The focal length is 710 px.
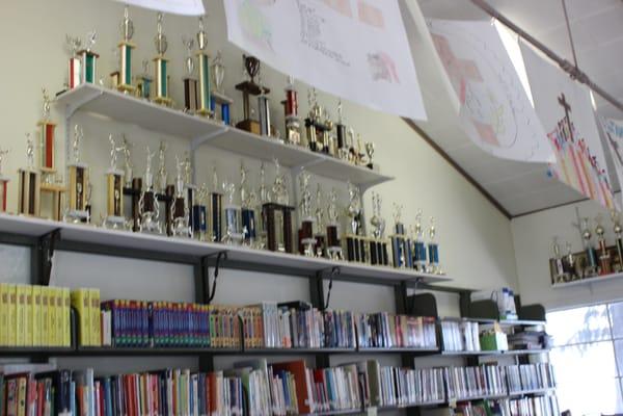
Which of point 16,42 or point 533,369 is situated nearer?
point 16,42

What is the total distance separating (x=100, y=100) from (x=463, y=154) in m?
3.79

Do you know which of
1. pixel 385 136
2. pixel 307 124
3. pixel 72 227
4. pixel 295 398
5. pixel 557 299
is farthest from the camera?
pixel 557 299

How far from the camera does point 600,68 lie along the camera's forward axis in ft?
17.8

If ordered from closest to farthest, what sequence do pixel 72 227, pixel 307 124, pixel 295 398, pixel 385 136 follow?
pixel 72 227 < pixel 295 398 < pixel 307 124 < pixel 385 136

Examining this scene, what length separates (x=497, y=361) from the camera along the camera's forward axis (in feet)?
20.6

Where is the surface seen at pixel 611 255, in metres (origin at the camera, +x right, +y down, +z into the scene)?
(2.70, 0.43, 6.44)

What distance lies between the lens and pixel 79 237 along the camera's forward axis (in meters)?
3.21

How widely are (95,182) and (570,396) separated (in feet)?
17.2

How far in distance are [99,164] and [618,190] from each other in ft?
15.7

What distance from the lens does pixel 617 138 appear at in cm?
472

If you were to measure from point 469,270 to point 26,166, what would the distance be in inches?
165

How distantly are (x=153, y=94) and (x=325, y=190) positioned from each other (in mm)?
1592

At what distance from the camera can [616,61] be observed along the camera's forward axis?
17.6 feet

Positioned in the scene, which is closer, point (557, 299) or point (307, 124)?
point (307, 124)

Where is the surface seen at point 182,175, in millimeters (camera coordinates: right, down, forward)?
(-710, -180, 3918)

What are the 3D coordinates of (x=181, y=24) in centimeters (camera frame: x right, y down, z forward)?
(-76, -107, 415)

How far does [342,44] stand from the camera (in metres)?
2.08

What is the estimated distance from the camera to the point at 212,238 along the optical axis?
3.74m

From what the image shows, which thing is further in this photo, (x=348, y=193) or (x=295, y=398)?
(x=348, y=193)

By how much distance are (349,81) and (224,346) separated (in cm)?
187

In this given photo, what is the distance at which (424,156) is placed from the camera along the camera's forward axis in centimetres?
613

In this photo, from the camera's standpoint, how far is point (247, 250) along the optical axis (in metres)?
3.78
